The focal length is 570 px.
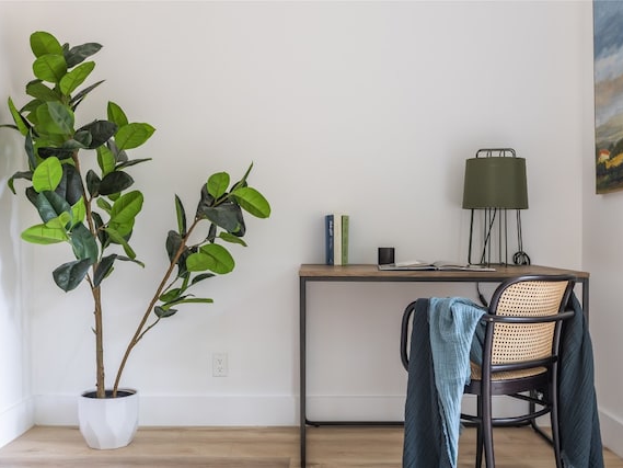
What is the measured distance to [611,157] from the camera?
7.68ft

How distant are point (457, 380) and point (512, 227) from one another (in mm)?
1203

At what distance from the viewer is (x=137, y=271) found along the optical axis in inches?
105

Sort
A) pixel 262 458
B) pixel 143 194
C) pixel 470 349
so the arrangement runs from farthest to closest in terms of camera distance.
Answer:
pixel 143 194 > pixel 262 458 > pixel 470 349

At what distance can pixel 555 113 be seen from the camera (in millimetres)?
2677

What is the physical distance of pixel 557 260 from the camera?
2.68 meters

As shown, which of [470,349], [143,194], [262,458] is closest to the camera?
[470,349]

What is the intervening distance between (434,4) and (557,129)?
826 mm

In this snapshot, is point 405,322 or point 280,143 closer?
point 405,322

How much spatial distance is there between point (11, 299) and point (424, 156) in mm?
1979

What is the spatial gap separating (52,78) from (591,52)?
90.6 inches

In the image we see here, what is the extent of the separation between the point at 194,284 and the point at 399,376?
1054 millimetres

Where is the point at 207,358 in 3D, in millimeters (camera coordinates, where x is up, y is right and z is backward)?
(-589, -491, -2685)

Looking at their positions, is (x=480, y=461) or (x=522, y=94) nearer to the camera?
(x=480, y=461)

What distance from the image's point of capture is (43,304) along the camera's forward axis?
2.67 meters

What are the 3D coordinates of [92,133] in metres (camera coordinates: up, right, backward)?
(0.40, -0.87, -2.25)

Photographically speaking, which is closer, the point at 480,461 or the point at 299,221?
the point at 480,461

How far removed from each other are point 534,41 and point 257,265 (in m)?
1.67

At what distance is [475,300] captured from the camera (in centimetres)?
272

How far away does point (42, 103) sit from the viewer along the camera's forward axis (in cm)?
230

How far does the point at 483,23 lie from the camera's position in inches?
105

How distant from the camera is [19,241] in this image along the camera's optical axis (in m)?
2.60

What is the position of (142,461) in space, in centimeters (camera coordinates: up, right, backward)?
(-89, -66, -223)
